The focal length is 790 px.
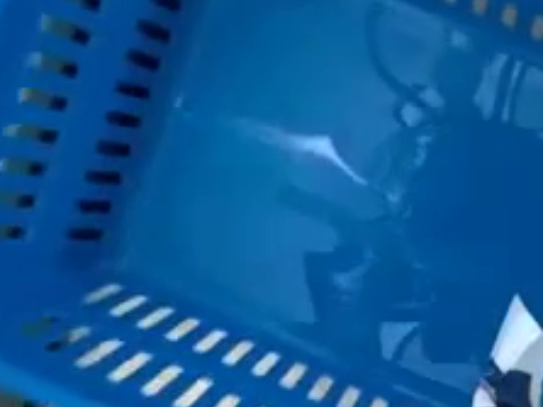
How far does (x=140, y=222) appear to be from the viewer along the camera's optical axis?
20.3cm

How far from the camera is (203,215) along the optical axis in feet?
0.65

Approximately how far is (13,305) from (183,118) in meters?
0.06

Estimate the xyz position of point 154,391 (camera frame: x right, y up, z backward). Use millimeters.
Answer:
(-22, -37, -159)

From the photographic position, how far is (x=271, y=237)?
0.640ft

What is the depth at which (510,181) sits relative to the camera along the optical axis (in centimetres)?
17.9

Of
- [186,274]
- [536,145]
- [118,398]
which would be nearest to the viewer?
[118,398]

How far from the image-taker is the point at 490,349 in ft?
0.59

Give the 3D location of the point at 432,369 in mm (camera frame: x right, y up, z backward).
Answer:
(39, -40, -185)

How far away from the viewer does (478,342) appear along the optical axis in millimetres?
182

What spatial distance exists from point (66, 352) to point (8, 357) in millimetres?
12

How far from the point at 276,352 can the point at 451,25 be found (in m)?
0.09

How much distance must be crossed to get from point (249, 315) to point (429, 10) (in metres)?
0.08

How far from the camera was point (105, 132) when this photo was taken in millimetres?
187

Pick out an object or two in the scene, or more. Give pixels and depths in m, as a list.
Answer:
- blue tray [91, 145]: 0.185 m

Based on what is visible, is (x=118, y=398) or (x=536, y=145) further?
(x=536, y=145)

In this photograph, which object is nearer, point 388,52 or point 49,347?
point 49,347

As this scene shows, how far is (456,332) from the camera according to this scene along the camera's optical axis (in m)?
0.18
